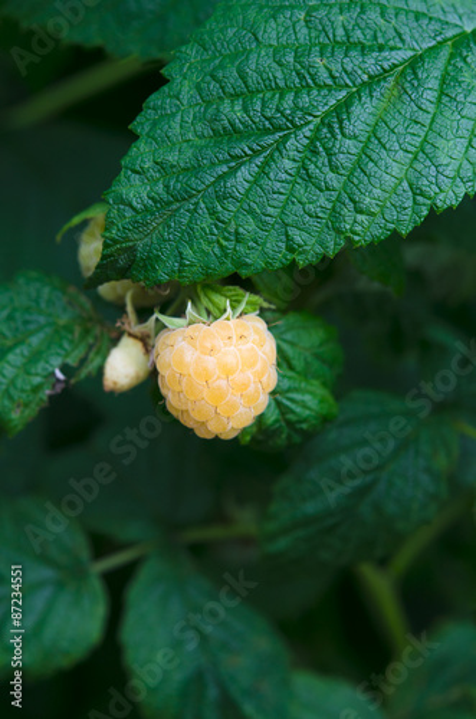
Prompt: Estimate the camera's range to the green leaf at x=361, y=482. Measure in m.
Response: 0.226 metres from the camera.

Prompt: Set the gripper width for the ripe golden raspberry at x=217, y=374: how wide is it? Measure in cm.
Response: I'd put it at 1.8 centimetres.

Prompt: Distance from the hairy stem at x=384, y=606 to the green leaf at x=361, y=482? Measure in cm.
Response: Straight line: 5.4 centimetres.

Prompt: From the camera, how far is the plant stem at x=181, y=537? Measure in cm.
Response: Estimated at 26.3 centimetres.

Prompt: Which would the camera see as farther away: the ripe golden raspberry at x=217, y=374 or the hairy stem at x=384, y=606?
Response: My answer is the hairy stem.

